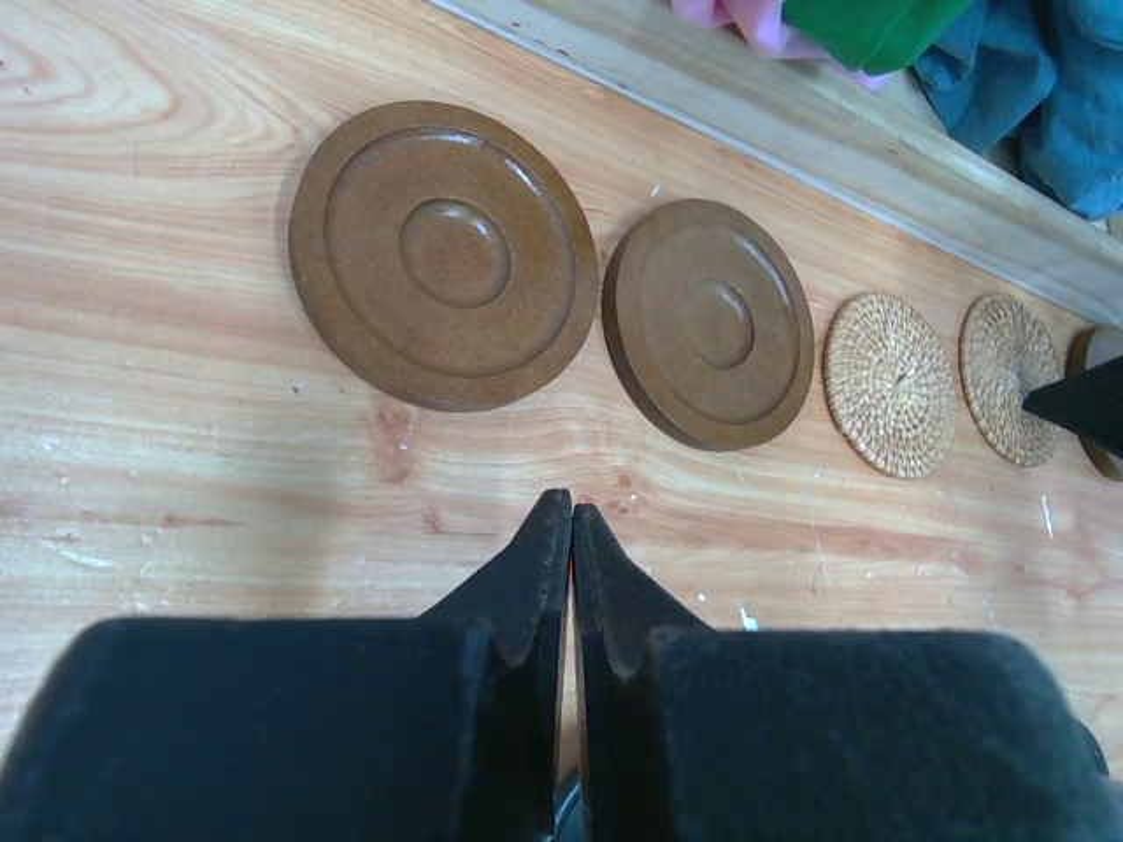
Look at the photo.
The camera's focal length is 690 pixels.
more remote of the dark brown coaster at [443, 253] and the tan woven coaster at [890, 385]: tan woven coaster
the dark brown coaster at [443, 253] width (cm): 10.7
